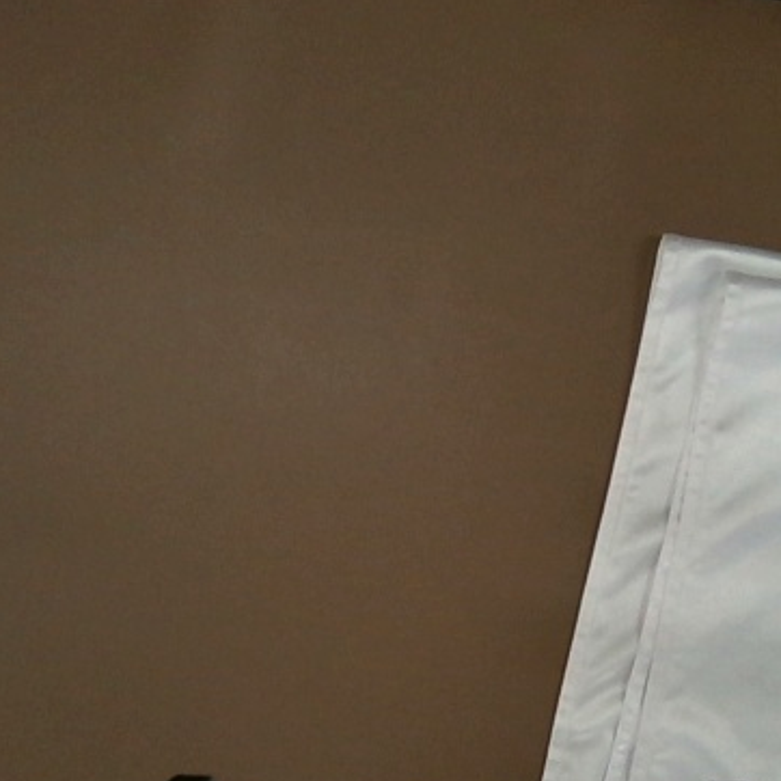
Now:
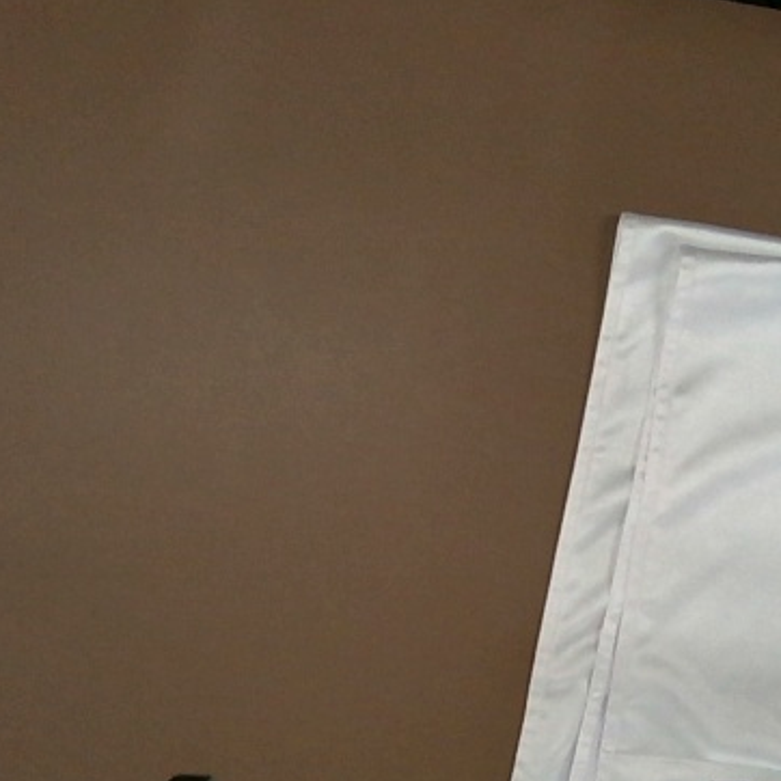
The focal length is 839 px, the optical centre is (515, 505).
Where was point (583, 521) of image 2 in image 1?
[612, 564]
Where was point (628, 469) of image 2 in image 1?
[663, 510]
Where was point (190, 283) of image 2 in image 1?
[198, 301]
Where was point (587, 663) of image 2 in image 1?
[613, 714]
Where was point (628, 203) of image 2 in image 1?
[671, 224]
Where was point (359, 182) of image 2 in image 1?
[380, 195]
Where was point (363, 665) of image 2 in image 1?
[376, 710]
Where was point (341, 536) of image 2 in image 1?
[355, 573]
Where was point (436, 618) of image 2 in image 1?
[454, 662]
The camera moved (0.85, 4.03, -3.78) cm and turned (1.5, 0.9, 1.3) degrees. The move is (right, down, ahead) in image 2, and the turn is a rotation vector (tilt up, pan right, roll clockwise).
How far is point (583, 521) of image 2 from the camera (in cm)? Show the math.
Same point in image 1: (612, 564)
Lens distortion: small
With the camera's turn undone = (612, 564) rotated by (-1.5, -0.9, -1.3) degrees = (600, 584)
Parallax in y = 584 − 521 = 63 px
Pixels from centre = 584 − 505 = 79 px
Depth = (focal length × move down − pixels from centre × move ahead) ÷ parallax = (839 × 4.03 − 79 × (-3.78)) ÷ 63 = (3381.17 − (-298.62)) ÷ 63 = 3679.79 ÷ 63 = 58.4 cm
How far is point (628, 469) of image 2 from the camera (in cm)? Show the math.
Same point in image 1: (663, 510)
Lens distortion: small
With the camera's turn undone = (663, 510) rotated by (-1.5, -0.9, -1.3) degrees = (650, 529)
Parallax in y = 529 − 469 = 60 px
Pixels from centre = 529 − 505 = 24 px
Depth = (focal length × move down − pixels from centre × move ahead) ÷ parallax = (839 × 4.03 − 24 × (-3.78)) ÷ 60 = (3381.17 − (-90.72)) ÷ 60 = 3471.89 ÷ 60 = 57.9 cm
